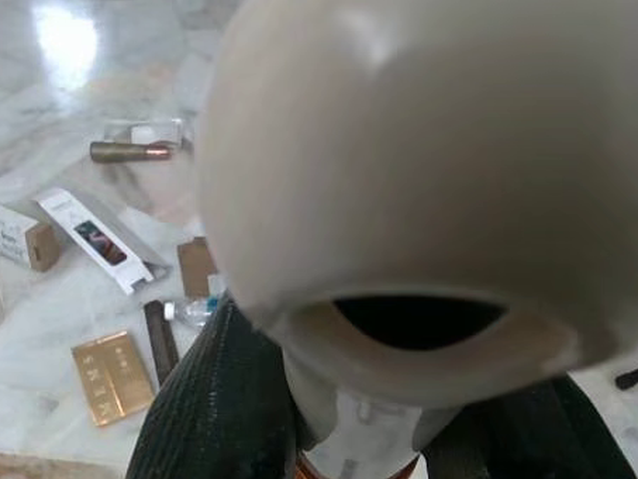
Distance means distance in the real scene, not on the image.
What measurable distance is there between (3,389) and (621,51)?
3.002 ft

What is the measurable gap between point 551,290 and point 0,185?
1194mm

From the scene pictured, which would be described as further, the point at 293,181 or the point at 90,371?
the point at 90,371

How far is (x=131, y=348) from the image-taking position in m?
0.849

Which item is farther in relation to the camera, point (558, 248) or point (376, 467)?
point (376, 467)

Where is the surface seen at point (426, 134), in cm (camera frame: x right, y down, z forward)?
(1.1, -1.0, 5.6)

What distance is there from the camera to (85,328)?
877 mm

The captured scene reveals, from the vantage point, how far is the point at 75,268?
0.954 metres

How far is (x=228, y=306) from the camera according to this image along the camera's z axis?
7.3cm

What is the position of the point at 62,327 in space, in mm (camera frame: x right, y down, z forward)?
(-395, 136, 874)

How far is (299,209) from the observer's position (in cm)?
6.1

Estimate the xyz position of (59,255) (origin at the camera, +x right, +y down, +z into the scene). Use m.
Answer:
(-0.442, 0.028, 0.969)

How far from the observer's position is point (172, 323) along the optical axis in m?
0.892

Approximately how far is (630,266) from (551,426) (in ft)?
0.067

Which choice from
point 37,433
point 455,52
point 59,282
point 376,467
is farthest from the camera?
point 59,282

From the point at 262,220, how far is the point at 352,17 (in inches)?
0.92

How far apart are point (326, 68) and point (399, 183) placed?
0.014 m

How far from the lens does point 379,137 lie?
0.186 feet

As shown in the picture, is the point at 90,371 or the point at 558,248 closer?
the point at 558,248

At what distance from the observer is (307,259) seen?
0.205 ft

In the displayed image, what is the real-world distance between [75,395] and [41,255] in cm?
25.8

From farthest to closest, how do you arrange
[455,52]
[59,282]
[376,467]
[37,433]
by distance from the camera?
[59,282] → [37,433] → [376,467] → [455,52]

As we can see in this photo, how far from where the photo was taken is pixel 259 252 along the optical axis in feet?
0.212
